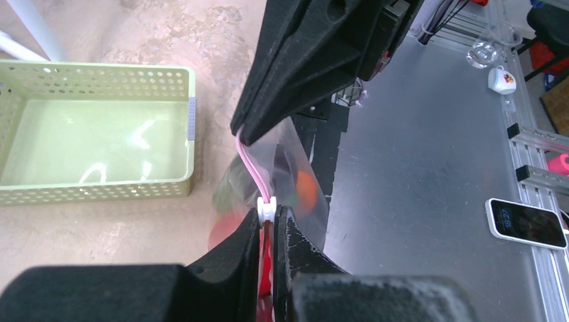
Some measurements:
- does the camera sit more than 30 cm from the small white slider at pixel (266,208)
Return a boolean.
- False
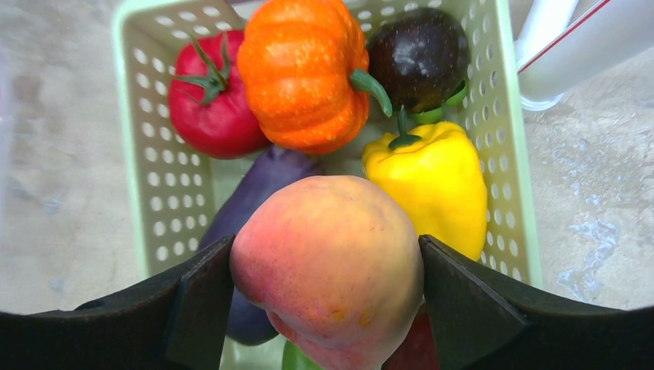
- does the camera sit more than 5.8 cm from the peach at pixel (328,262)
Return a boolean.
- True
